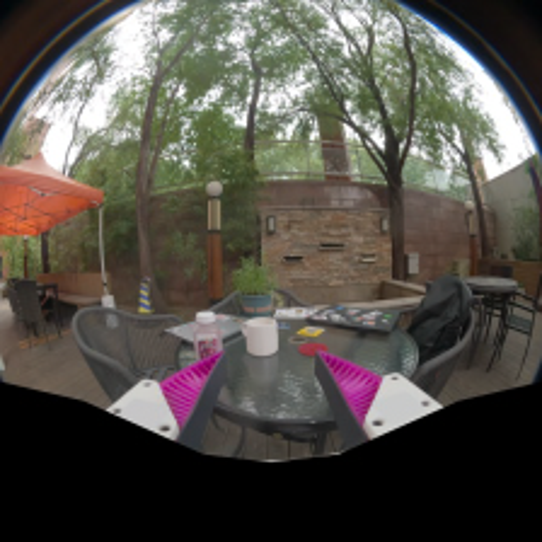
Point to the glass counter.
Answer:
[291,388]

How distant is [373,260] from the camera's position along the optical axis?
382.8 centimetres

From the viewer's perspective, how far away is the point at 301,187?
11.614ft

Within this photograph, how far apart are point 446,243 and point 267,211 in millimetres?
4227

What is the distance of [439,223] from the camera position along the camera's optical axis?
11.812ft

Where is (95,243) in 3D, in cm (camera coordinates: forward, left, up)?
(270.3, 312.4, 47.1)

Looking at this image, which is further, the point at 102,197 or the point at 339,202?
the point at 339,202

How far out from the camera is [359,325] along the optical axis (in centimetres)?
71.0

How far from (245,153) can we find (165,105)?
199.1 cm

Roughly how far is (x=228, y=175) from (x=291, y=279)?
81.48 inches

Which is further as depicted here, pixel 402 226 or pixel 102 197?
pixel 402 226

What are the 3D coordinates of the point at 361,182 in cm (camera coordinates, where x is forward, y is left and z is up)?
(362.2, -174.7, 170.3)

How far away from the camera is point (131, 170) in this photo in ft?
8.88

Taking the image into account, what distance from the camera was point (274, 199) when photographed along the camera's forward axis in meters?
3.52

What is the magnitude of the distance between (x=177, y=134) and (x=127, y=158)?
101.8 centimetres

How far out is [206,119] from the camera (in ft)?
9.49

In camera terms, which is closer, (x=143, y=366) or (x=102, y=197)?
(x=143, y=366)

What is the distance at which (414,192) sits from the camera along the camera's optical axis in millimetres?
3481
